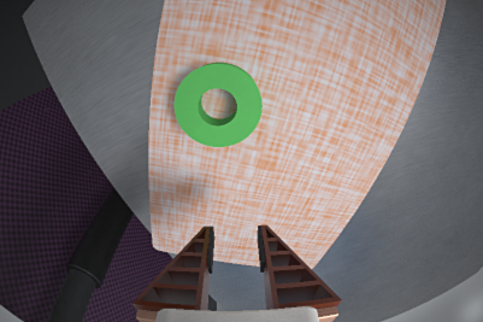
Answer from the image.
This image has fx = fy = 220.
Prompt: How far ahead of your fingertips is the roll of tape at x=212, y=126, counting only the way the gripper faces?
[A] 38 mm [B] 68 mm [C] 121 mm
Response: [B]

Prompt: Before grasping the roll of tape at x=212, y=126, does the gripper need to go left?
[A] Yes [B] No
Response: [A]

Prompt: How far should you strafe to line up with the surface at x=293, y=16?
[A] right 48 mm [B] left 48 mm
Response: [A]

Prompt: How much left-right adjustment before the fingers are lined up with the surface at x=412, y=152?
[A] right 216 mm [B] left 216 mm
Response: [A]

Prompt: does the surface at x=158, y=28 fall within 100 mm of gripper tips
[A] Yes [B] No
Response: [B]

